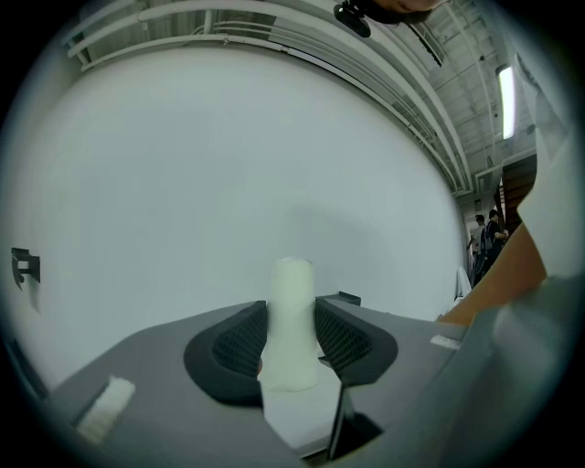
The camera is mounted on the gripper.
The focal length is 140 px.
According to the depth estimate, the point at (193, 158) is 29.5 centimeters from the camera.
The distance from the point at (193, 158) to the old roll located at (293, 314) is 42.3 centimeters.
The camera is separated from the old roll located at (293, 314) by 10.6 centimeters.
